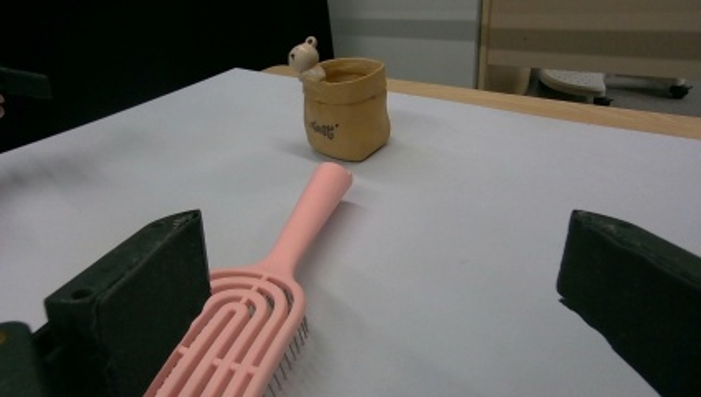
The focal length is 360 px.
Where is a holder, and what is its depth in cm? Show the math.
Position in the image: (344, 106)
Edges: (302, 107), (386, 86)
Size in the image = √((386 − 302)² + (107 − 86)²) = 87 px
True size ≈ 7.8 cm
Depth = focal length × true size / size in the image = 360 × 7.8 / 87 = 32.3 cm
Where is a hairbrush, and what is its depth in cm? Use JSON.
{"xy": [273, 280], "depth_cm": 19.3}
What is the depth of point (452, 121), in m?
0.379
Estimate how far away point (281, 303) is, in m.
0.175
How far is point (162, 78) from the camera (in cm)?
103.1
